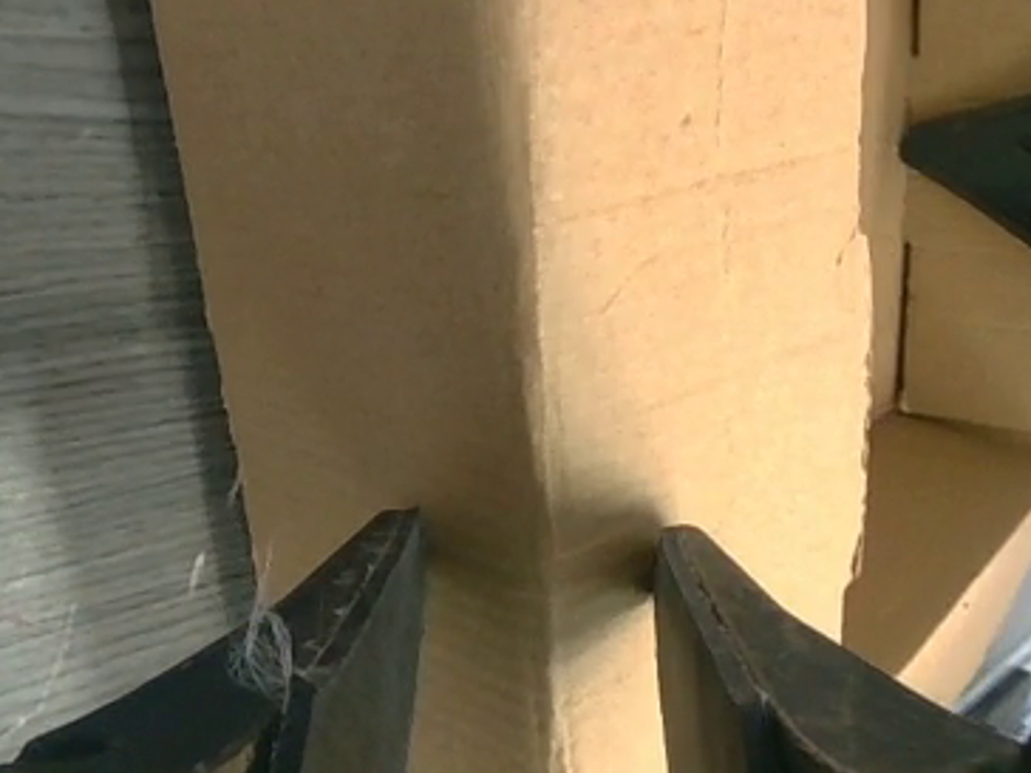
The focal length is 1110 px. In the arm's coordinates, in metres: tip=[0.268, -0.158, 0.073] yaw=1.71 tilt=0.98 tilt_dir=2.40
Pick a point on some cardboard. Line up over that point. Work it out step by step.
Cardboard: at (522, 134)
Going straight down, the gripper lands at: (528, 526)
Offset right in the picture ≈ -0.011 m
Offset up in the picture ≈ 0.053 m
Picture right, in the arm's axes = (cos(yaw), sin(yaw)) = (cos(1.71), sin(1.71)) = (-0.139, 0.990)
Picture up, in the arm's axes = (-sin(yaw), cos(yaw)) = (-0.990, -0.139)
Move = offset right × picture right + offset up × picture up = -0.011 × (-0.139, 0.990) + 0.053 × (-0.990, -0.139) = (-0.051, -0.018) m
New position = tip + move = (0.268, -0.158) + (-0.051, -0.018) = (0.217, -0.176) m
Length of the move = √((-0.051)² + (-0.018)²) = 0.054 m
Already lined up (within 0.02 m)? 0.054 ≥ 0.02, so no
